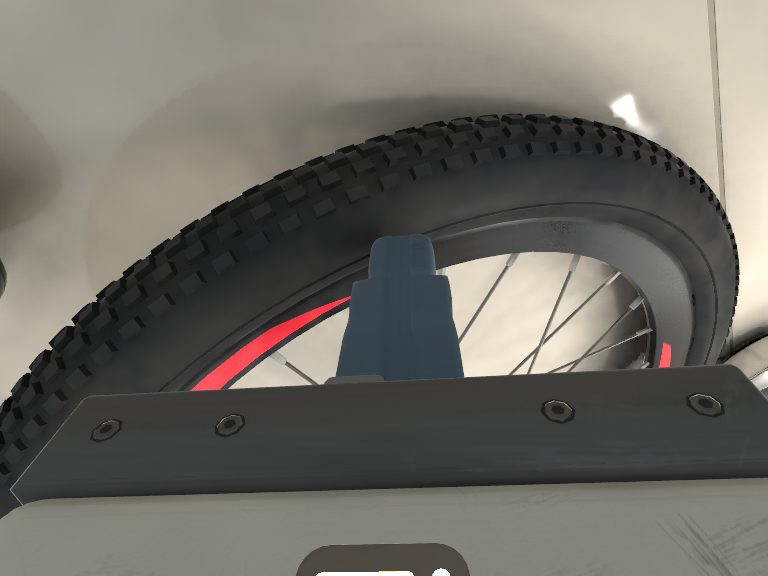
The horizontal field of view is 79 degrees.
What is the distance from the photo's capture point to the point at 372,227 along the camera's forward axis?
166 millimetres

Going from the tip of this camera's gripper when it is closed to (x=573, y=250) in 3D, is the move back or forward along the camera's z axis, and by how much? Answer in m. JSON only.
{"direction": "forward", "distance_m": 0.085}

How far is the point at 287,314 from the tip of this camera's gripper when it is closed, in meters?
0.054

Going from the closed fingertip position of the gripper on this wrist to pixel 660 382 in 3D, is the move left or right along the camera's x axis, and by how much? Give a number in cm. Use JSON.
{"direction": "right", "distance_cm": 3.6}

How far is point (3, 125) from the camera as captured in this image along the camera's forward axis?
19.6 cm

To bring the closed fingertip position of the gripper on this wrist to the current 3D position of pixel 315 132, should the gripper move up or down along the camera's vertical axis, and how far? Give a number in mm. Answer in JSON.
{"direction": "up", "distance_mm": 66}

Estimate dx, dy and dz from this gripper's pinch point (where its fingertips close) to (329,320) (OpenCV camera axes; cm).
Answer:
(-4.5, 3.2, 15.7)

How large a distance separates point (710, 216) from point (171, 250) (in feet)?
0.893

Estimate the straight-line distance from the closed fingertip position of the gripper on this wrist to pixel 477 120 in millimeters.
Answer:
71

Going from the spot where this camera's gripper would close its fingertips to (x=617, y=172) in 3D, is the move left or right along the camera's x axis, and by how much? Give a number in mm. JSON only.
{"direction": "right", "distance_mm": 96}

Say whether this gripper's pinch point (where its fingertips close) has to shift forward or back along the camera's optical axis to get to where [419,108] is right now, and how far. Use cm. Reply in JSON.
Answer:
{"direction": "forward", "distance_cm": 6.5}

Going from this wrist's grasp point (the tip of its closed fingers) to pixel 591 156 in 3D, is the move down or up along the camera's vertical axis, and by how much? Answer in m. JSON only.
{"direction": "up", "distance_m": 0.046}

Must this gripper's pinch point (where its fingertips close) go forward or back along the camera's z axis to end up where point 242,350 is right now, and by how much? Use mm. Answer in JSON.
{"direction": "forward", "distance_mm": 24}

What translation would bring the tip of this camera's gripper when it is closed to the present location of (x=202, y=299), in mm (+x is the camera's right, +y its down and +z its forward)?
(-69, 14, -6)

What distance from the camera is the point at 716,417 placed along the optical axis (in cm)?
6.5

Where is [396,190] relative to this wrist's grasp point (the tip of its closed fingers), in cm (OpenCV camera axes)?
(-0.2, -2.5, 0.3)

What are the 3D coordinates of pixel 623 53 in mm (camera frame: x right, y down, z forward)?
(119, -116, 229)

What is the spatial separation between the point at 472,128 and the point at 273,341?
0.391 feet

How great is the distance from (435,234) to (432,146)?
0.110 feet

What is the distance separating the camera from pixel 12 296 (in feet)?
0.839
